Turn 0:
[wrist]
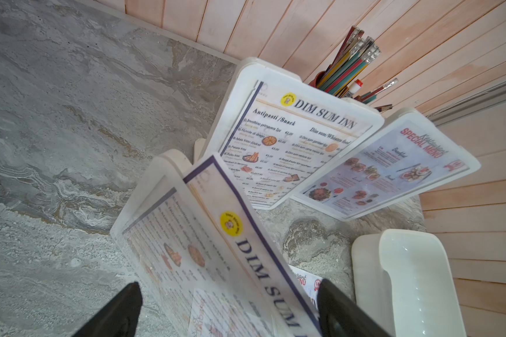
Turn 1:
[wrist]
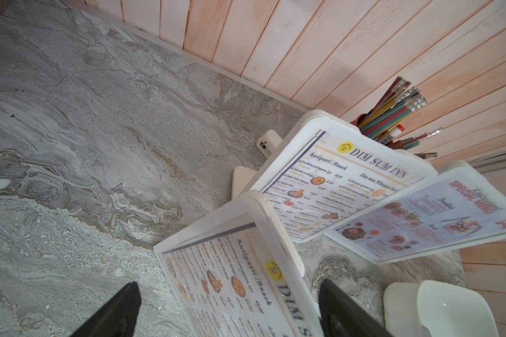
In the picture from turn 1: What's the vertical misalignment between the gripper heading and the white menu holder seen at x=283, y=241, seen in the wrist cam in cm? up by 0.7
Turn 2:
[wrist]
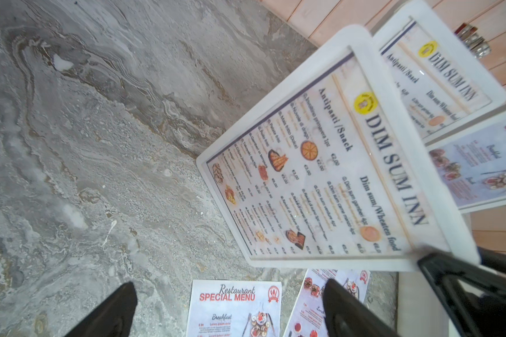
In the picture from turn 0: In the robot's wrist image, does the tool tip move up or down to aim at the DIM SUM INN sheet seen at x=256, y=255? up
